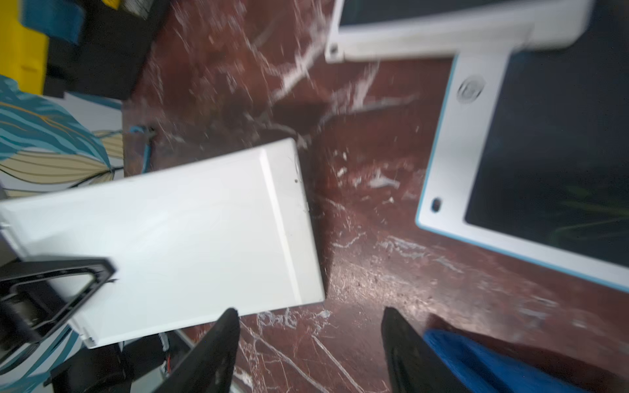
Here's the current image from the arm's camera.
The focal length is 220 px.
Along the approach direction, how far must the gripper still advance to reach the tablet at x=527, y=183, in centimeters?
6.1
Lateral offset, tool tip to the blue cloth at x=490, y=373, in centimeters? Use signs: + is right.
11.7
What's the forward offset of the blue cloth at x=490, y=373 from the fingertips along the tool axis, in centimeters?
1.8
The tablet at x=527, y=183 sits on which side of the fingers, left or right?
right
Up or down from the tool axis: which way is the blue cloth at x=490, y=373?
down
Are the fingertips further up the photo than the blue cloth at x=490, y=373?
yes
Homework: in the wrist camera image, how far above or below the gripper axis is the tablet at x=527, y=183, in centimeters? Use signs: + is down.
-3.3
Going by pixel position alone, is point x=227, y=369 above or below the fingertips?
below
